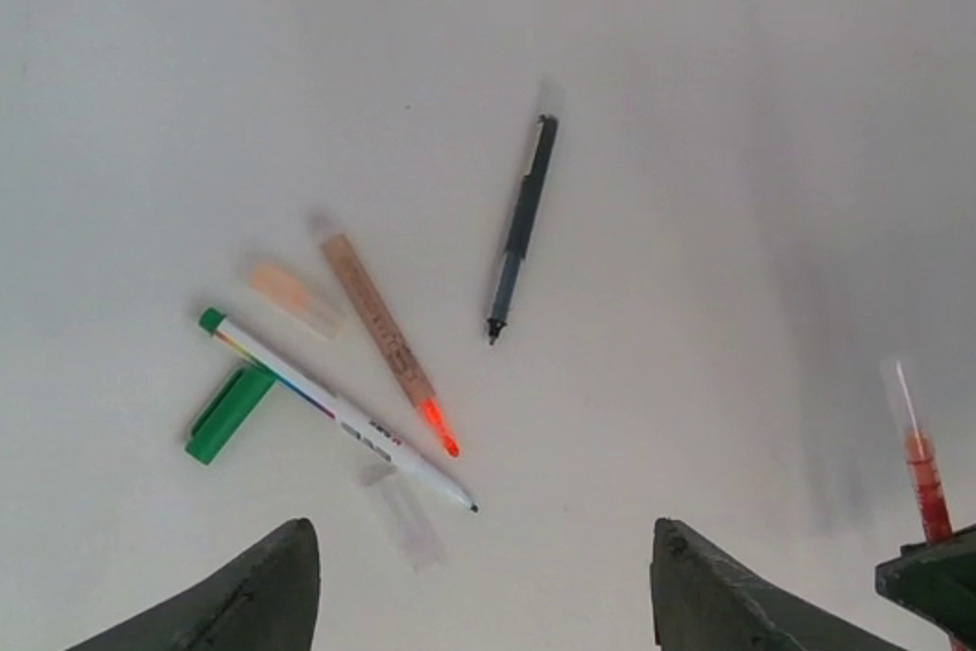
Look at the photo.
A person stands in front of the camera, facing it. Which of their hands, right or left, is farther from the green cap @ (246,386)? left
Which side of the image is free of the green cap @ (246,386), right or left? right
